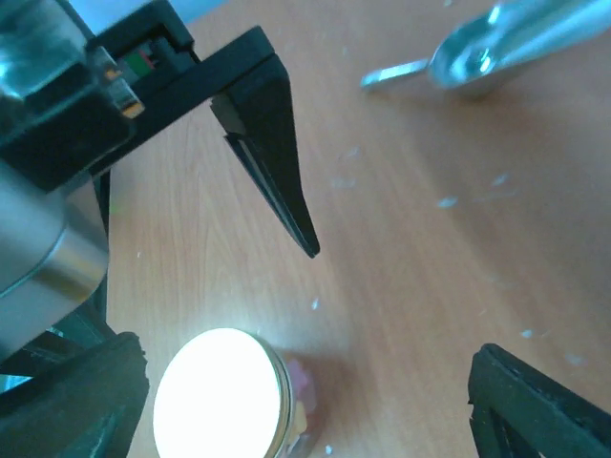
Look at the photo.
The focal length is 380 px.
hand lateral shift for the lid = left by 5.1 cm
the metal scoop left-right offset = right by 13.1 cm
